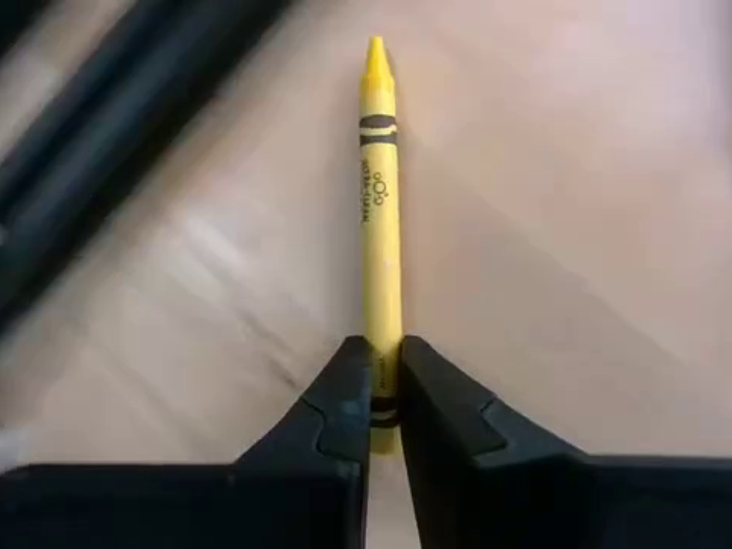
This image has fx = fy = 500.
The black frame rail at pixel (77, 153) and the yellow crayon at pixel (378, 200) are 69 millimeters apart.
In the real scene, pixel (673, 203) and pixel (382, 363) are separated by 70 millimeters, point to point.
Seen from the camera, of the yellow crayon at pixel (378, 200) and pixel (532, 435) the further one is the yellow crayon at pixel (378, 200).
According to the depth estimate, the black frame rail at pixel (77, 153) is 108 millimeters from the camera.
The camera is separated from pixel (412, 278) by 111 millimeters.
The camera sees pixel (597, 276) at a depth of 108 millimeters.
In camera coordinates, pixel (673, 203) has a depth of 108 millimeters.
